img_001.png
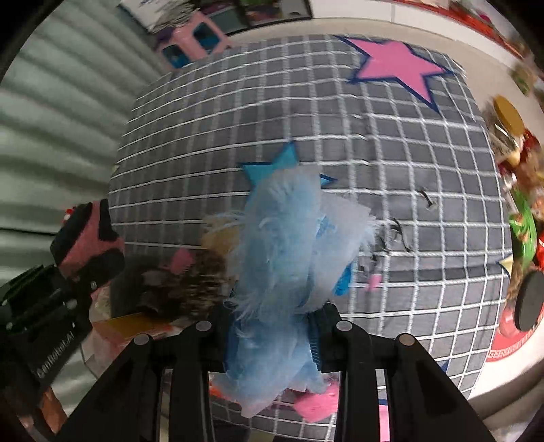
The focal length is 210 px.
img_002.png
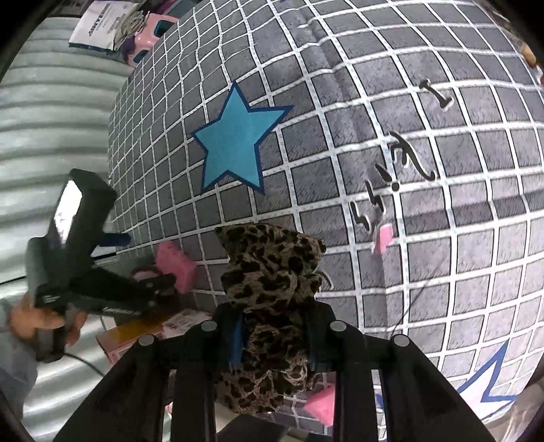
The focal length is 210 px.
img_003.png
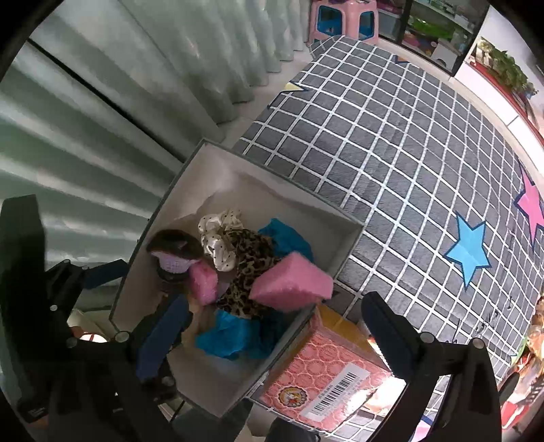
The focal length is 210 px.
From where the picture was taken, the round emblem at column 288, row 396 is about 125 millimeters away.
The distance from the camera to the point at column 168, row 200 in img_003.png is 229 millimeters.
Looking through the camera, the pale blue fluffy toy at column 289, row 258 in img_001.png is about 84 millimeters away.
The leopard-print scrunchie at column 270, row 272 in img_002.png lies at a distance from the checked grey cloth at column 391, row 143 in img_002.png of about 147 millimeters.
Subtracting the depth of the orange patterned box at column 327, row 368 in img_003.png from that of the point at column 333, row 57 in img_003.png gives 196 millimeters.
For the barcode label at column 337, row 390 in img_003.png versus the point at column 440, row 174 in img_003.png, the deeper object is the point at column 440, row 174 in img_003.png.
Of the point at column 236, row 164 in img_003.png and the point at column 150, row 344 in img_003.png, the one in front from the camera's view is the point at column 150, row 344 in img_003.png.
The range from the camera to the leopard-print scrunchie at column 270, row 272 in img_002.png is 94 millimeters.
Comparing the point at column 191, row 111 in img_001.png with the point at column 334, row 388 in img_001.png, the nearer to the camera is the point at column 334, row 388 in img_001.png.
